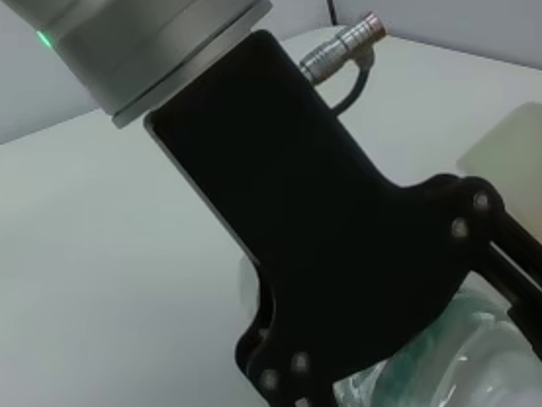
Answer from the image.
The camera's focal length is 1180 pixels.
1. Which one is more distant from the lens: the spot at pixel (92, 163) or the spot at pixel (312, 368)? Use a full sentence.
From the camera's viewpoint, the farther of the spot at pixel (92, 163) and the spot at pixel (312, 368) is the spot at pixel (92, 163).
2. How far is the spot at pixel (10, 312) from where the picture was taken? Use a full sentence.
From the lens, the spot at pixel (10, 312) is about 0.598 meters away.
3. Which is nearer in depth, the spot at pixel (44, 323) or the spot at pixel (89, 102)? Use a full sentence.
Between the spot at pixel (44, 323) and the spot at pixel (89, 102), the lens is nearest to the spot at pixel (44, 323).
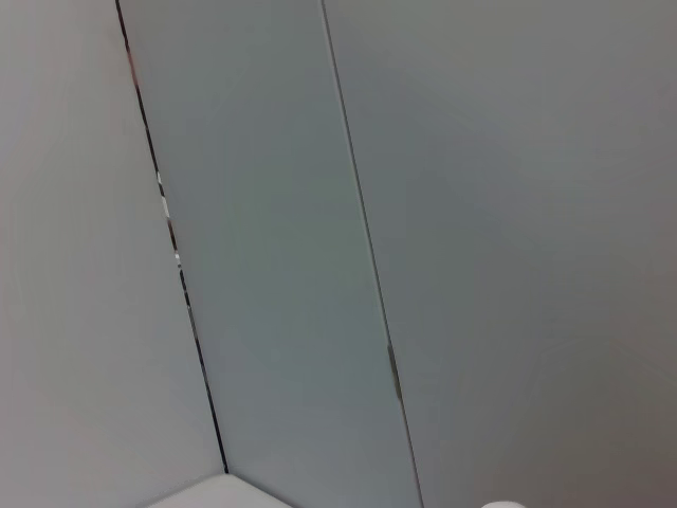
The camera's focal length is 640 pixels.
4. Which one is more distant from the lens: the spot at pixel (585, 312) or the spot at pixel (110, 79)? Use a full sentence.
From the camera's viewpoint, the farther of the spot at pixel (585, 312) and the spot at pixel (110, 79) is the spot at pixel (110, 79).
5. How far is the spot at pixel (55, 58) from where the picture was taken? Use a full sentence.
From the lens, the spot at pixel (55, 58) is about 0.742 meters away.
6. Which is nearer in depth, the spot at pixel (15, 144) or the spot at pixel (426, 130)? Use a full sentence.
Between the spot at pixel (15, 144) and the spot at pixel (426, 130), the lens is nearest to the spot at pixel (426, 130).
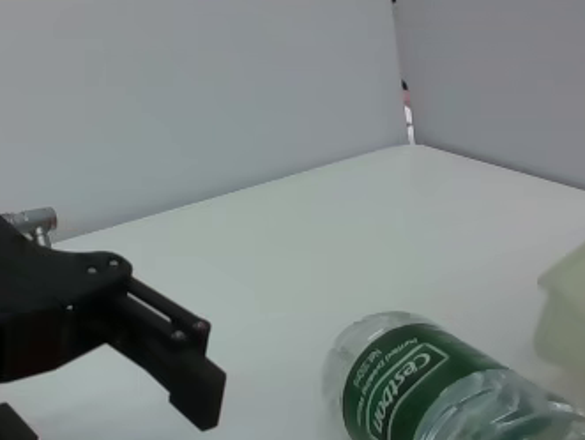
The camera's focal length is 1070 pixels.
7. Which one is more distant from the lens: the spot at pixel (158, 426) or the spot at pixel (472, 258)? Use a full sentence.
From the camera's viewpoint, the farther of the spot at pixel (158, 426) and the spot at pixel (472, 258) is the spot at pixel (472, 258).
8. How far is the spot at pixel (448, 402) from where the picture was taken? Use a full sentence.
From the lens, the spot at pixel (448, 402) is about 0.380 meters away.
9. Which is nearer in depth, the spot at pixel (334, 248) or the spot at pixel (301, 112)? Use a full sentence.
Between the spot at pixel (334, 248) and the spot at pixel (301, 112), the lens is nearest to the spot at pixel (334, 248).
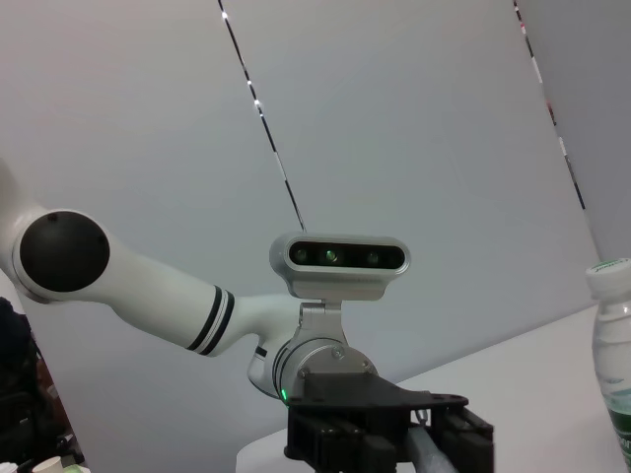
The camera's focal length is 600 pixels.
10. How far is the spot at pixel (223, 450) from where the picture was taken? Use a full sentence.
From the lens, the spot at pixel (223, 450) is about 0.832 meters away.
